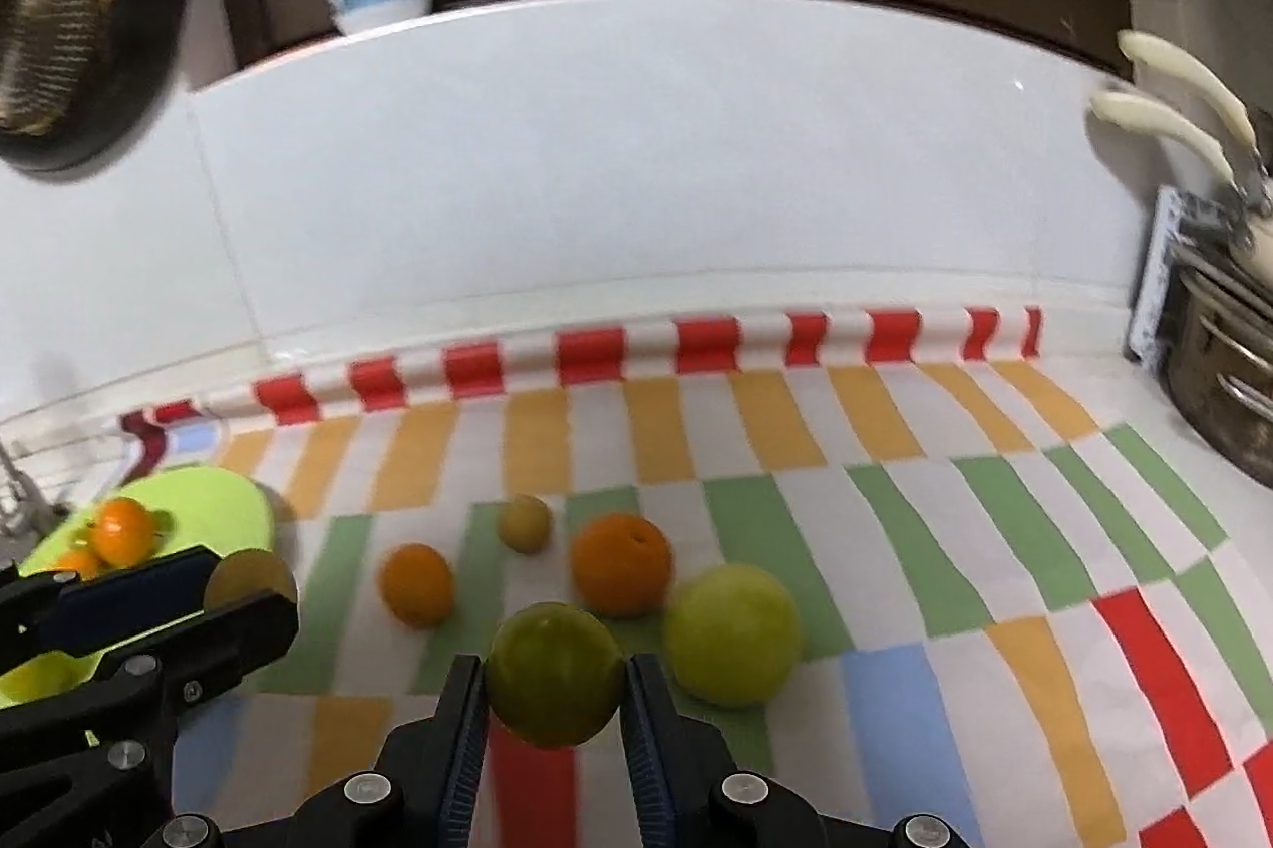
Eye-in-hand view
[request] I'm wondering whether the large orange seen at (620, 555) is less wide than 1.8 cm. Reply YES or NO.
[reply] NO.
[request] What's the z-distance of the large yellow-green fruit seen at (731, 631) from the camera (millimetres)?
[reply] 191
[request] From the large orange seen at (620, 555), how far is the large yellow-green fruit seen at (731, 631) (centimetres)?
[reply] 5.7
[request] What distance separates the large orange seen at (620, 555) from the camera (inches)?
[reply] 9.1
